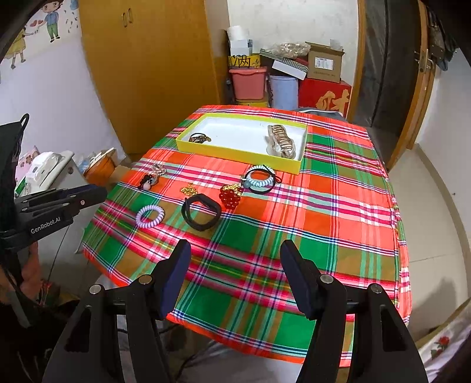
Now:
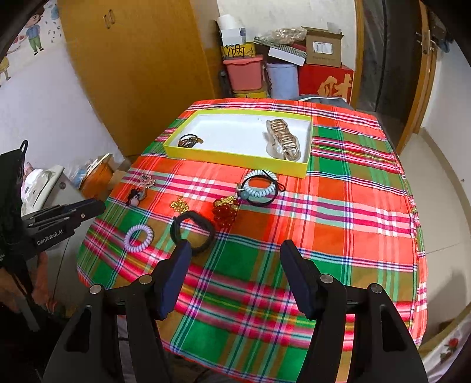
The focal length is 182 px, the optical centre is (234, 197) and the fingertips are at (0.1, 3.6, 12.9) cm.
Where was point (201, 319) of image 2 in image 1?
[206, 285]
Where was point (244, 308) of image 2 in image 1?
[245, 276]
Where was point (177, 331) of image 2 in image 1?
[183, 297]
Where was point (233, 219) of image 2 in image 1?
[236, 202]
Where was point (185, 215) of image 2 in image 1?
[195, 197]
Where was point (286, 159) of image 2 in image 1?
[283, 157]
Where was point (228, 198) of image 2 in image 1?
[233, 186]
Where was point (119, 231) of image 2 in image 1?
[131, 211]
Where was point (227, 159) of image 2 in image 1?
[232, 155]
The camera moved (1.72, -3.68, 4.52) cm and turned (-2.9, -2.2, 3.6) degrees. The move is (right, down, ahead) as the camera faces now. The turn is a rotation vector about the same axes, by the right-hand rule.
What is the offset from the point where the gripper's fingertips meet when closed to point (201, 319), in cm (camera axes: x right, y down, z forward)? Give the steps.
Same point in image 1: (206, 285)
Lens distortion: too large to triangulate
Depth by eye ≈ 17.4 cm
Right of the camera ≈ -3.8 cm
Down from the camera ≈ 14.2 cm
From the fingertips = (right, down, depth) − fingertips = (-3.8, 14.2, 17.4) − (0.1, 3.6, 12.9) = (-3.9, 10.6, 4.5) cm
Would the fingertips close on that exact spot? no
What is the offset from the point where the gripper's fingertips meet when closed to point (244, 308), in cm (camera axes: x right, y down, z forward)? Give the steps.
Same point in image 1: (245, 276)
Lens distortion: too large to triangulate
Depth by eye ≈ 17.7 cm
Right of the camera ≈ 1.1 cm
Down from the camera ≈ 12.6 cm
From the fingertips = (right, down, depth) − fingertips = (1.1, 12.6, 17.7) − (0.1, 3.6, 12.9) = (1.0, 9.0, 4.8) cm
Would the fingertips close on that exact spot? no
